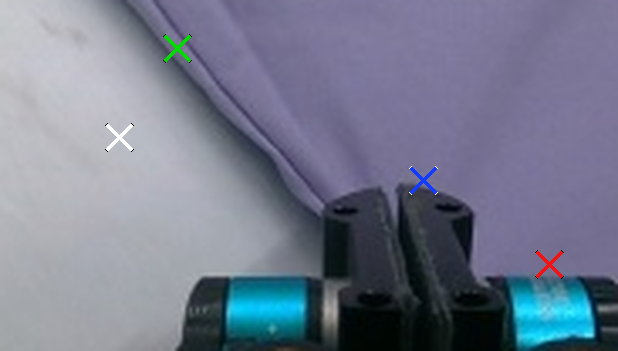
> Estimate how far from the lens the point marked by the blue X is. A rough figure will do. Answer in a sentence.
The depth of the point marked by the blue X is 0.12 m.
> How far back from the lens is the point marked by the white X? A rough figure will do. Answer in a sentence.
The camera sees the point marked by the white X at a depth of 0.12 m.
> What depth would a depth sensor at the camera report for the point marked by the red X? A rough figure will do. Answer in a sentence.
The point marked by the red X has a depth from the camera of 0.12 m.
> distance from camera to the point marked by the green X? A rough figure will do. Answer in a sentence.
Relative to the camera, the point marked by the green X sits at a depth of 0.12 m.
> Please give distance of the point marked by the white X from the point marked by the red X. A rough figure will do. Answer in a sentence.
A string stretched from the point marked by the white X to the point marked by the red X would measure 0.07 m.
